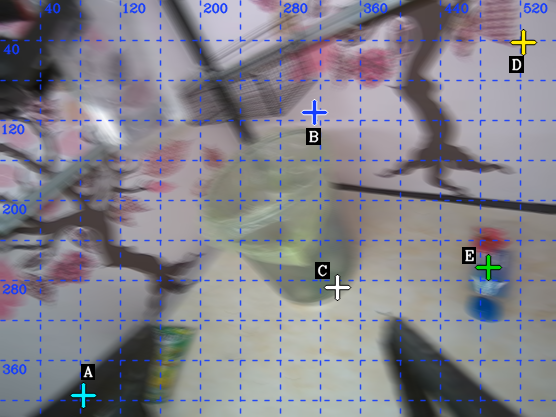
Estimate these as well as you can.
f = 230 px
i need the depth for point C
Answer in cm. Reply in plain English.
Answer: The depth is 50.8 centimetres.
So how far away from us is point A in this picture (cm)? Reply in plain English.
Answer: It's roughly 6.1 centimetres from the lens.
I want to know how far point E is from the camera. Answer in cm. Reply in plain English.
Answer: Approximately 38.4 centimetres.
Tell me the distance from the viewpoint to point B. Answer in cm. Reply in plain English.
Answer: Somewhere near 65.9 centimetres.
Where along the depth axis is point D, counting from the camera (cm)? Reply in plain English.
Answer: It's 35.8 centimetres away.
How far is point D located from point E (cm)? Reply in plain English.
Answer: They're about 32.8 centimetres apart.
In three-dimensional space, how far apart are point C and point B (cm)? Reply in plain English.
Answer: I get 44.0 centimetres.
